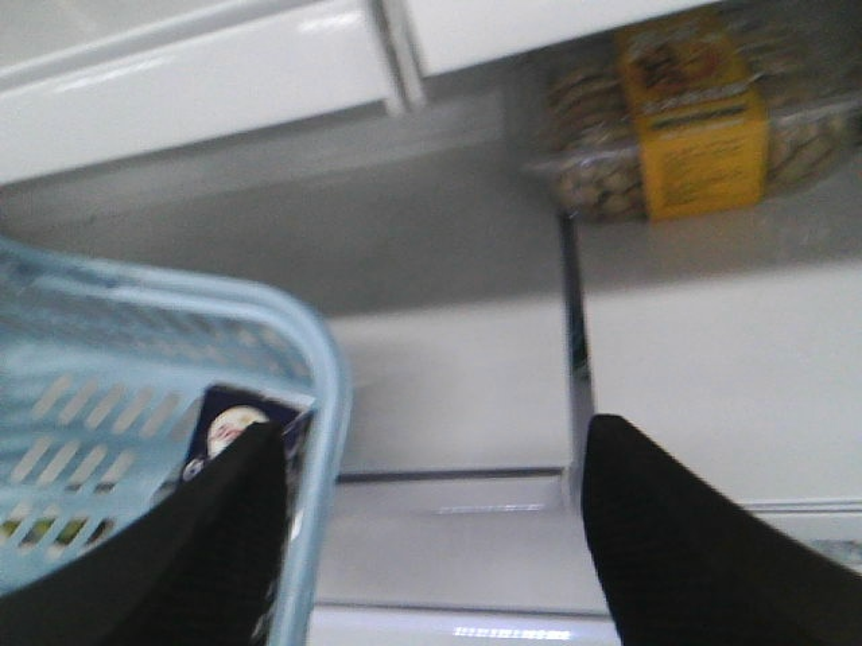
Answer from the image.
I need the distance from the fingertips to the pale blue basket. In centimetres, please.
33.5
